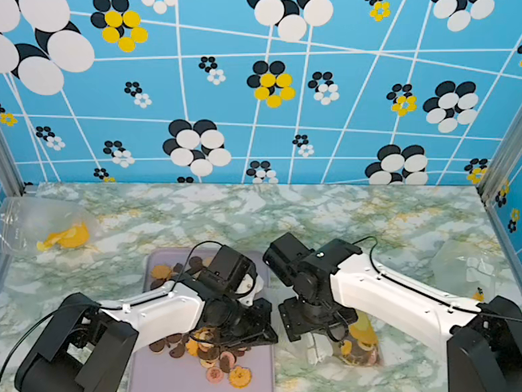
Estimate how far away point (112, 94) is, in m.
1.068
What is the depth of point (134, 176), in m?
1.250
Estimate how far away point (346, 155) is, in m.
1.194
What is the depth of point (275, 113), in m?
1.105
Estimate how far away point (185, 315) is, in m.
0.667
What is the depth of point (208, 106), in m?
1.088
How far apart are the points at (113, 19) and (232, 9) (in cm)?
22.7
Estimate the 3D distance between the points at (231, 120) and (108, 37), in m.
0.319
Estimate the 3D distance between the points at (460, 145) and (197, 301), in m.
0.833
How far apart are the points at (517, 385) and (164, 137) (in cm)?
87.8
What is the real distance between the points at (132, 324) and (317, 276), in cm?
26.0
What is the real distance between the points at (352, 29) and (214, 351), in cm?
67.5
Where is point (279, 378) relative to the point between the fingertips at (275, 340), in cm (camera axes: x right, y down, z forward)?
0.8, 7.1, 0.3
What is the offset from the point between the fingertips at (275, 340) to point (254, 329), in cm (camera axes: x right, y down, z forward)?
-4.6, -3.8, -8.6
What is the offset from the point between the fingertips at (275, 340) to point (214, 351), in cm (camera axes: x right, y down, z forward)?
-11.5, 2.4, 1.8
